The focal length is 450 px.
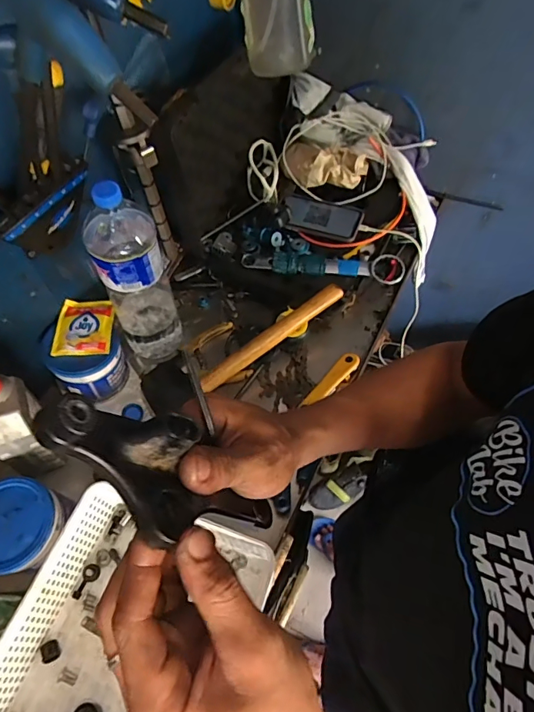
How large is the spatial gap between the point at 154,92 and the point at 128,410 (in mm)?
476

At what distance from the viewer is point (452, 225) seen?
0.93 metres

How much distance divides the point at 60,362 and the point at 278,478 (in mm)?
448

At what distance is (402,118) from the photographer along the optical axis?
0.80 meters

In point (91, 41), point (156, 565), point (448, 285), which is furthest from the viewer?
point (448, 285)

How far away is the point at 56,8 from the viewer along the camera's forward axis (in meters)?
0.29

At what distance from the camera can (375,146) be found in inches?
32.00

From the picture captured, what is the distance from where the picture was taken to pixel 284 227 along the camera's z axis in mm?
792

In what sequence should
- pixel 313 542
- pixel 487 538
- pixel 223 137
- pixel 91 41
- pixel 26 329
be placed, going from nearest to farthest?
pixel 487 538 < pixel 91 41 < pixel 26 329 < pixel 223 137 < pixel 313 542

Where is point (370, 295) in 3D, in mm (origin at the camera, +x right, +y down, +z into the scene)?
(182, -106, 790)

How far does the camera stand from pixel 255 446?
0.920 ft

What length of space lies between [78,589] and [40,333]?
0.34m

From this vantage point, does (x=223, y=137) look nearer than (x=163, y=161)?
No

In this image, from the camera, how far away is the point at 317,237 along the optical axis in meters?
0.78

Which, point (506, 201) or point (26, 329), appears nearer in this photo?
point (26, 329)

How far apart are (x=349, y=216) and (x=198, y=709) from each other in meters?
0.74

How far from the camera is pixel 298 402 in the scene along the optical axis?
680 mm

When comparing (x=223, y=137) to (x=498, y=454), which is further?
(x=223, y=137)

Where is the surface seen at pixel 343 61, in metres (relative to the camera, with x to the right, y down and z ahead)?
(0.142, -0.545, 0.831)

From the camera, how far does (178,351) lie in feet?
2.43

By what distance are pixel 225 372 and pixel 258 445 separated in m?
0.38

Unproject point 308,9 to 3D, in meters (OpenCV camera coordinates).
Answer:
(0.035, -0.286, 0.370)

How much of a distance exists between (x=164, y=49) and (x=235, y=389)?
0.52m
